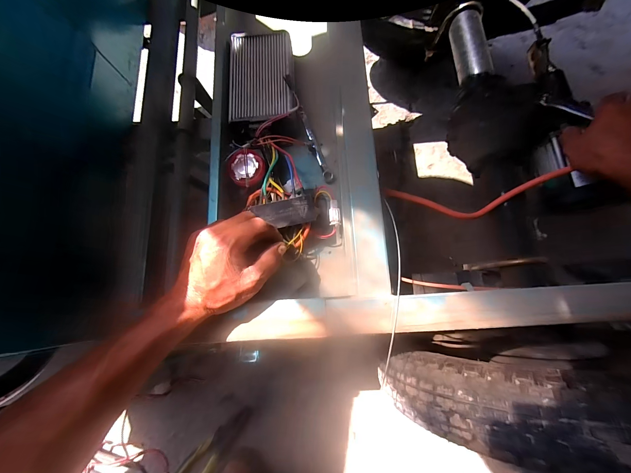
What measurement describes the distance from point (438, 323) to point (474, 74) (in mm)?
460

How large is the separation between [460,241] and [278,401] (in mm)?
541

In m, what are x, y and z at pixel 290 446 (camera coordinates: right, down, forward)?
(-0.048, 0.406, 0.525)

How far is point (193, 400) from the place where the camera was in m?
0.56

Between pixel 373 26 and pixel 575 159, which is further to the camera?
pixel 373 26

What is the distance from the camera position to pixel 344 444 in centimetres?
51.9

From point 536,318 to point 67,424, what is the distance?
444 millimetres

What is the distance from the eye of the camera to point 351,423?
21.09 inches

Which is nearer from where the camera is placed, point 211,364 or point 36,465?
point 36,465

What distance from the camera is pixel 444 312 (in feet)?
0.97

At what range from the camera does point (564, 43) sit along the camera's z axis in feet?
2.60

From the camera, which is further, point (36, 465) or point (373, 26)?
point (373, 26)

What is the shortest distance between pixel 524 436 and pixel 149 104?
0.57 metres

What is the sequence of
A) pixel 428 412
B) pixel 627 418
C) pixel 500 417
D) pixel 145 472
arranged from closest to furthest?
pixel 627 418, pixel 500 417, pixel 428 412, pixel 145 472

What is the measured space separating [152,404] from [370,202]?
59.1 cm

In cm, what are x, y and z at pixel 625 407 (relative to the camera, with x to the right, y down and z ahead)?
(22.4, 12.4, 19.7)

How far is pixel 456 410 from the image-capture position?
261mm

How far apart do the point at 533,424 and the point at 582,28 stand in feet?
3.78

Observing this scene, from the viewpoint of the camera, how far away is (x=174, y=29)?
452mm

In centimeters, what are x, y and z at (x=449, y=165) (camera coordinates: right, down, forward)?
(36.3, -19.2, 73.8)

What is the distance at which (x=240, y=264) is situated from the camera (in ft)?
0.94

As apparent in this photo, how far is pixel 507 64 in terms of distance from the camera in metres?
0.82

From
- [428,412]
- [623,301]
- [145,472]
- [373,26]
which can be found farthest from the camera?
[373,26]
